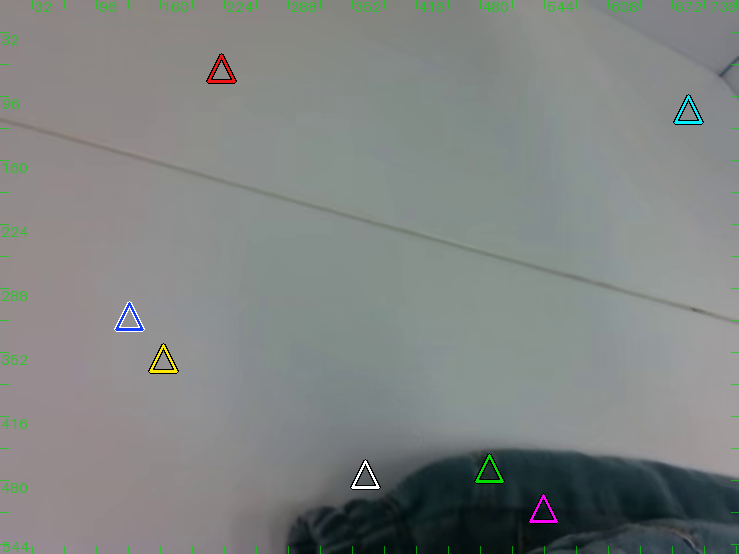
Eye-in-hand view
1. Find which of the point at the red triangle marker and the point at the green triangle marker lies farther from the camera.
point at the red triangle marker
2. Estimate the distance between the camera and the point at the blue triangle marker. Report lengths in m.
0.295
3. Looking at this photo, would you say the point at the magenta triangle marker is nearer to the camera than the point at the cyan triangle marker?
Yes
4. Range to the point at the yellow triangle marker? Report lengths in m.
0.291
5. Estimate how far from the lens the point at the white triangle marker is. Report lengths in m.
0.305
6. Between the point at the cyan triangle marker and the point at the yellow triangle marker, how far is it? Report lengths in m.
0.851
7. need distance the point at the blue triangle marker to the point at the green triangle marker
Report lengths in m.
0.169
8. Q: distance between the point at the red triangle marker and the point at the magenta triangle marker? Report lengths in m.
0.315
